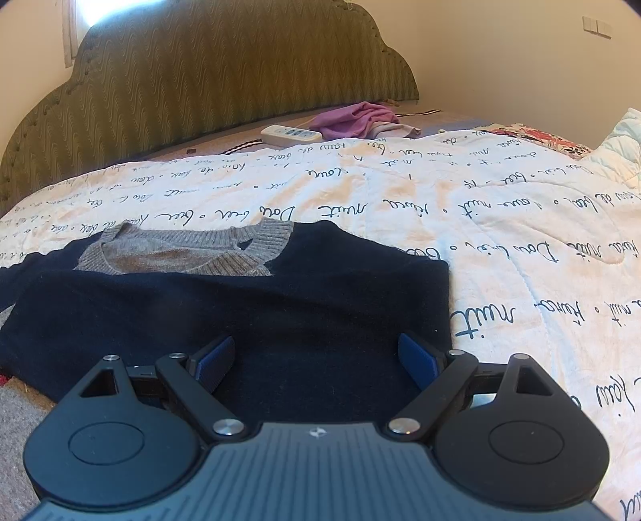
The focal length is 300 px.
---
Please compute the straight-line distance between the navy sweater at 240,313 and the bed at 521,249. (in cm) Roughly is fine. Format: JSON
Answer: {"value_cm": 20}
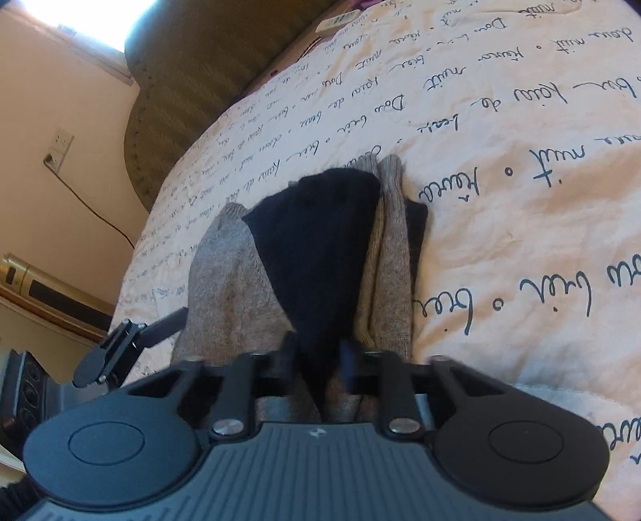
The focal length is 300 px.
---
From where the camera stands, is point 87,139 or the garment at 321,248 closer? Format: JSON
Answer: {"value": "garment at 321,248"}
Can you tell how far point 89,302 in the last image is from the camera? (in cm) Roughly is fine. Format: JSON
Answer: {"value_cm": 91}
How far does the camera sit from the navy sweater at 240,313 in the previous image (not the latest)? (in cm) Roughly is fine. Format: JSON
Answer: {"value_cm": 14}
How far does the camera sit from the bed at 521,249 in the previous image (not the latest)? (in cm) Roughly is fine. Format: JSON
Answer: {"value_cm": 19}
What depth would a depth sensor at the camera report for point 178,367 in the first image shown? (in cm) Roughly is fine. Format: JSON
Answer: {"value_cm": 8}
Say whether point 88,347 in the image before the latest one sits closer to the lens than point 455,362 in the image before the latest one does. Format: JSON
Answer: {"value": false}
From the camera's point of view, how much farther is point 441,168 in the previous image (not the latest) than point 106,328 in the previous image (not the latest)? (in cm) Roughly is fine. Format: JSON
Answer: {"value_cm": 19}
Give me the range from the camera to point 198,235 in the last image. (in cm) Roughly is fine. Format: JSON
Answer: {"value_cm": 43}
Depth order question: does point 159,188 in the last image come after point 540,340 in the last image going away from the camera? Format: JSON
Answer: {"value": true}
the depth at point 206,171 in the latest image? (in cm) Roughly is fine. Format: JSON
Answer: {"value_cm": 56}
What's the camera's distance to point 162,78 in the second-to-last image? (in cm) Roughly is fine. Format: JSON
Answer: {"value_cm": 70}
